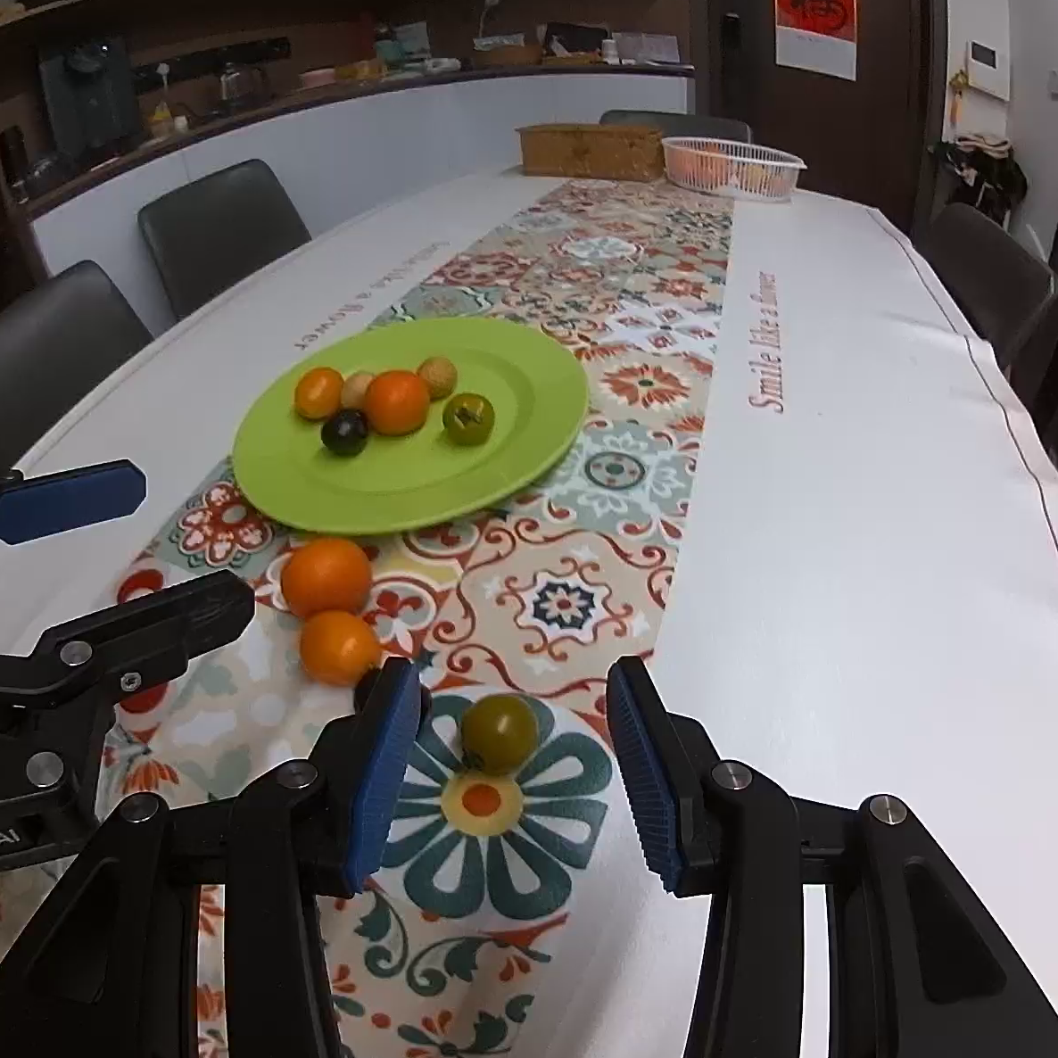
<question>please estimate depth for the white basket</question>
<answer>0.700 m</answer>
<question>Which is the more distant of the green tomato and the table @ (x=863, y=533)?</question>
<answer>the table</answer>
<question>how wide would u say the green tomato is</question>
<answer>0.027 m</answer>
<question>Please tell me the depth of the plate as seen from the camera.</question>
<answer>0.286 m</answer>
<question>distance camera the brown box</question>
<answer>0.810 m</answer>
